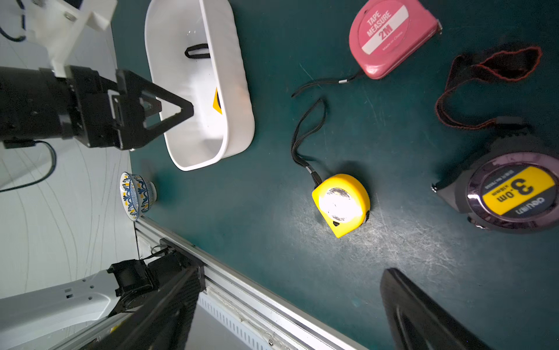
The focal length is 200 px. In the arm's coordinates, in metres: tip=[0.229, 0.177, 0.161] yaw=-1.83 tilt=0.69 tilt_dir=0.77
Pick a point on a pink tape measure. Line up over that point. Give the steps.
Pink tape measure: pixel (390, 39)
Going straight down, the gripper lands at: (362, 211)
Offset right in the picture ≈ 0.015 m
Offset up in the picture ≈ 0.149 m
Picture right, in the arm's axes = (cos(yaw), sin(yaw)) = (cos(-1.83), sin(-1.83)) = (-0.256, -0.967)
Picture up, in the arm's axes = (-sin(yaw), cos(yaw)) = (0.967, -0.256)
Move = offset right * picture right + offset up * picture up = 0.015 * (-0.256, -0.967) + 0.149 * (0.967, -0.256) = (0.140, -0.053) m
New position = tip + move = (0.229, 0.177) + (0.140, -0.053) = (0.369, 0.124) m
Length of the move = sqrt(0.140^2 + (-0.053)^2) = 0.150 m
Lined up before the move (within 0.02 m)? 0.150 >= 0.02, so no
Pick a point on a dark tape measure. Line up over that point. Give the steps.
Dark tape measure: pixel (511, 190)
Going straight down, the gripper lands at: (362, 211)
Offset right in the picture ≈ 0.097 m
Offset up in the picture ≈ 0.035 m
Picture right, in the arm's axes = (cos(yaw), sin(yaw)) = (cos(-1.83), sin(-1.83)) = (-0.256, -0.967)
Picture up, in the arm's axes = (-sin(yaw), cos(yaw)) = (0.967, -0.256)
Move = offset right * picture right + offset up * picture up = 0.097 * (-0.256, -0.967) + 0.035 * (0.967, -0.256) = (0.009, -0.103) m
New position = tip + move = (0.229, 0.177) + (0.009, -0.103) = (0.238, 0.074) m
Length of the move = sqrt(0.009^2 + (-0.103)^2) = 0.103 m
Lined up before the move (within 0.02 m)? 0.103 >= 0.02, so no
